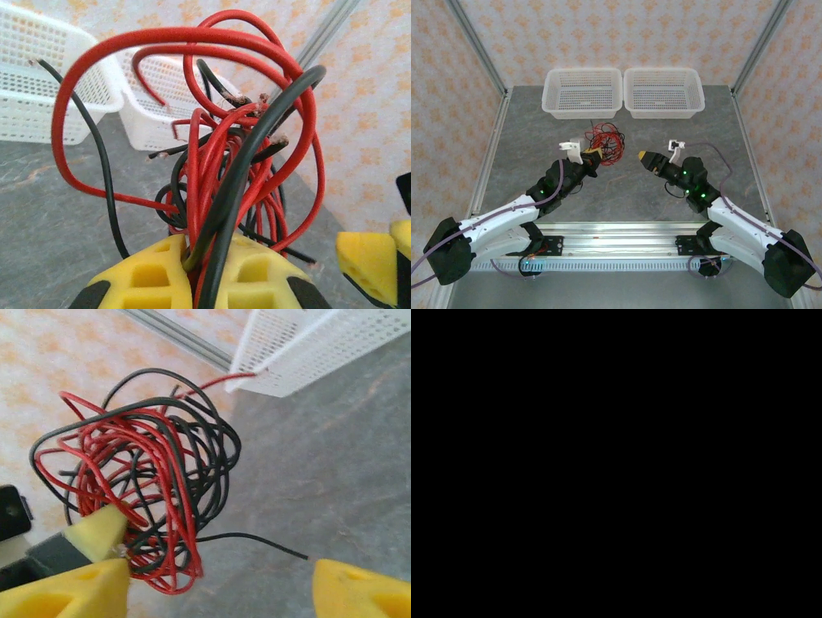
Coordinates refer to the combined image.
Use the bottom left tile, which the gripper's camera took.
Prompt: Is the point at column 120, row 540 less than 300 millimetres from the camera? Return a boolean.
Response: True

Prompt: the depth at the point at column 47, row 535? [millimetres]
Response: 696

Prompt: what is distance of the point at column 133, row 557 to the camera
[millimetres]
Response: 223

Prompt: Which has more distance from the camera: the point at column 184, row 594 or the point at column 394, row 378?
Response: point at column 184, row 594

